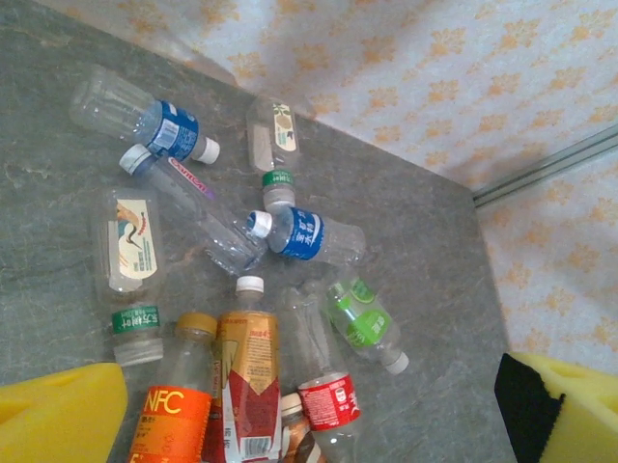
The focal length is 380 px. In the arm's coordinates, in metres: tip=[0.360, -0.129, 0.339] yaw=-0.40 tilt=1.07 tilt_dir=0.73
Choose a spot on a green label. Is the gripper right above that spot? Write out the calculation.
Green label: at (133, 318)
Spot straight below the gripper: (87, 406)
Gap right in the picture ≈ 0.013 m
Gap up in the picture ≈ 0.070 m
Picture right, in the arm's axes = (cos(yaw), sin(yaw)) = (cos(-0.40), sin(-0.40)) = (0.921, -0.389)
Picture up, in the arm's axes = (-sin(yaw), cos(yaw)) = (0.389, 0.921)
Move = gap right × picture right + gap up × picture up = 0.013 × (0.921, -0.389) + 0.070 × (0.389, 0.921) = (0.039, 0.059) m
Target = tip + move = (0.360, -0.129) + (0.039, 0.059) = (0.399, -0.070) m
Length of the move = √(0.039² + 0.059²) = 0.071 m
Lined up (within 0.02 m)? 0.071 ≥ 0.02, so no
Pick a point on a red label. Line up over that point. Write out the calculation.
Red label: at (329, 404)
Spot straight below the gripper: (87, 406)
Gap right in the picture ≈ 0.224 m
Gap up in the picture ≈ 0.005 m
Picture right, in the arm's axes = (cos(yaw), sin(yaw)) = (cos(-0.40), sin(-0.40)) = (0.921, -0.389)
Picture up, in the arm's axes = (-sin(yaw), cos(yaw)) = (0.389, 0.921)
Move = gap right × picture right + gap up × picture up = 0.224 × (0.921, -0.389) + 0.005 × (0.389, 0.921) = (0.208, -0.083) m
Target = tip + move = (0.360, -0.129) + (0.208, -0.083) = (0.568, -0.212) m
Length of the move = √(0.208² + (-0.083)²) = 0.224 m
Lined up already (within 0.02 m)? 0.224 ≥ 0.02, so no
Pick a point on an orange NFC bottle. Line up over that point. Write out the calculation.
Orange NFC bottle: at (170, 429)
Spot straight below the gripper: (87, 406)
Gap right in the picture ≈ 0.056 m
Gap up in the picture ≈ -0.017 m
Picture right, in the arm's axes = (cos(yaw), sin(yaw)) = (cos(-0.40), sin(-0.40)) = (0.921, -0.389)
Picture up, in the arm's axes = (-sin(yaw), cos(yaw)) = (0.389, 0.921)
Move = gap right × picture right + gap up × picture up = 0.056 × (0.921, -0.389) + (-0.017) × (0.389, 0.921) = (0.045, -0.037) m
Target = tip + move = (0.360, -0.129) + (0.045, -0.037) = (0.405, -0.166) m
Length of the move = √(0.045² + (-0.037)²) = 0.058 m
Lined up already (within 0.02 m)? 0.058 ≥ 0.02, so no
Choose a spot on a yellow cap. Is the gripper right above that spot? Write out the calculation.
Yellow cap: at (196, 320)
Spot straight below the gripper: (87, 406)
Gap right in the picture ≈ 0.073 m
Gap up in the picture ≈ 0.077 m
Picture right, in the arm's axes = (cos(yaw), sin(yaw)) = (cos(-0.40), sin(-0.40)) = (0.921, -0.389)
Picture up, in the arm's axes = (-sin(yaw), cos(yaw)) = (0.389, 0.921)
Move = gap right × picture right + gap up × picture up = 0.073 × (0.921, -0.389) + 0.077 × (0.389, 0.921) = (0.097, 0.043) m
Target = tip + move = (0.360, -0.129) + (0.097, 0.043) = (0.457, -0.086) m
Length of the move = √(0.097² + 0.043²) = 0.106 m
Lined up (within 0.02 m)? 0.106 ≥ 0.02, so no
